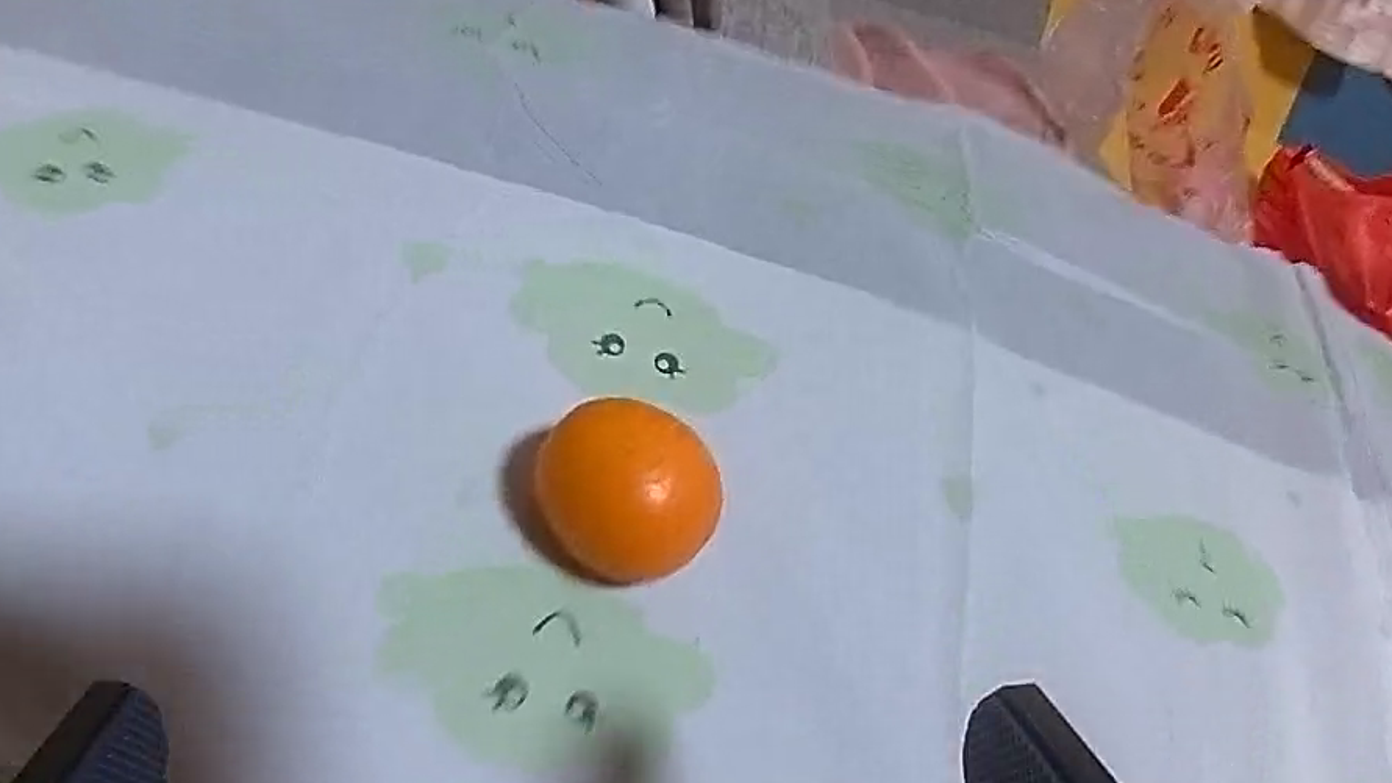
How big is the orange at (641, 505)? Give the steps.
Physical size ≈ 3.8 cm
Opposite edges: (558, 422), (693, 557)
Size in the image = √((693 − 558)² + (557 − 422)²) = 191 px
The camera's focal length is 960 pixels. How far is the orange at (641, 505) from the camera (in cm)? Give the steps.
Distance from the camera = focal length × physical size ÷ size in the image = 960 × 3.8 ÷ 191 = 19.1 cm
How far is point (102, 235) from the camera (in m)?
0.23
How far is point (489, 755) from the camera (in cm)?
17.5
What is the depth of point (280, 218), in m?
0.24
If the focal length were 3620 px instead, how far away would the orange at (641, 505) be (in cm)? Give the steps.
Distance from the camera = focal length × physical size ÷ size in the image = 3620 × 3.8 ÷ 191 = 72.0 cm
